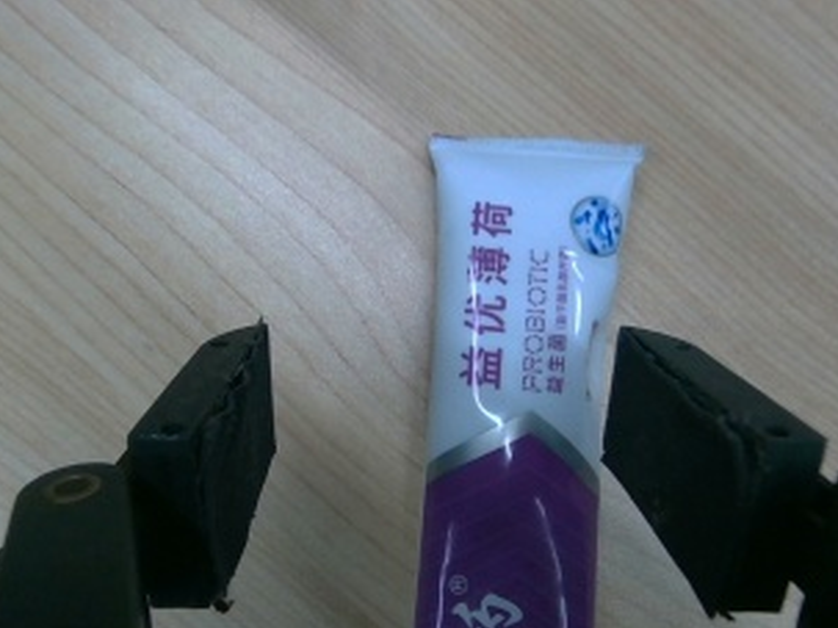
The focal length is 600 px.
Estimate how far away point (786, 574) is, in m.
0.068
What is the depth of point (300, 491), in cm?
13.1
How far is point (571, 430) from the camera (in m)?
0.115
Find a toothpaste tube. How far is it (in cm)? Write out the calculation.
Pixel: (535, 195)
Edges: (431, 397), (600, 404)
Size in pixels = √((600 − 431)² + (404 − 397)²) = 169 px
Physical size ≈ 3.4 cm
Depth = focal length × physical size ÷ size in pixels = 600 × 3.4 ÷ 169 = 12.1 cm
